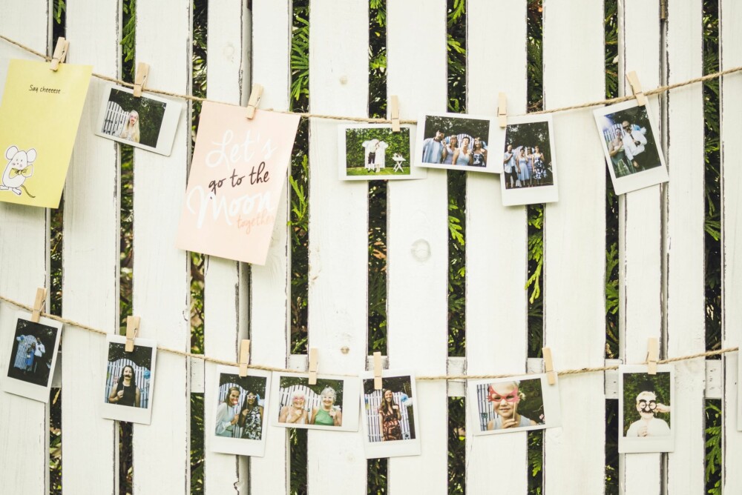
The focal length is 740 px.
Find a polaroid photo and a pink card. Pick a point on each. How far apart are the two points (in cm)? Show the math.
Polaroid photo: at (631, 146), depth ≈ 71.6 cm
Pink card: at (235, 181), depth ≈ 73.1 cm
Difference in the image plane ≈ 38.7 cm
Depth difference = 73.1 − 71.6 = 1.5 cm
Straight-line distance = √(difference in the image plane² + depth difference²) = √(38.7² + 1.5²) = 38.7 cm
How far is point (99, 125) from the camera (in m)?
0.755
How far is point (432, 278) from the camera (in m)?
0.735
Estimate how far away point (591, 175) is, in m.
0.723
